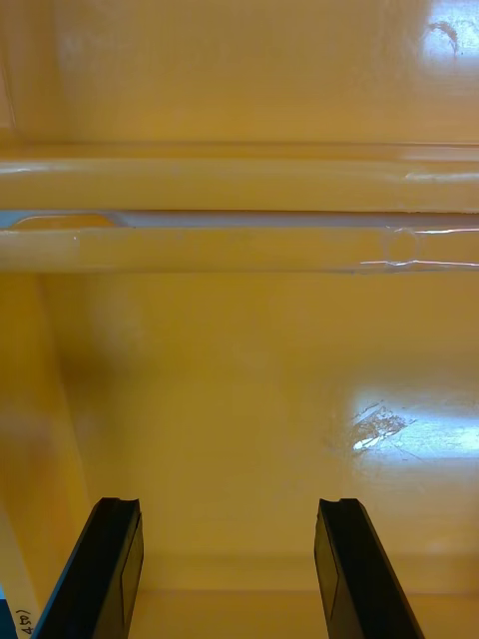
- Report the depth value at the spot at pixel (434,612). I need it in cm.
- 28 cm
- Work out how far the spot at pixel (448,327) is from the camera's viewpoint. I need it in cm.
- 21 cm
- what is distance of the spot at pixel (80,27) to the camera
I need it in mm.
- 157 mm
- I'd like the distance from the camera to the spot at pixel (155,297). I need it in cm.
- 20 cm
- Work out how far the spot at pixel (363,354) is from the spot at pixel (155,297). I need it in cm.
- 12 cm
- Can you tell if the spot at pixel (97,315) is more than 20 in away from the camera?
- Nope
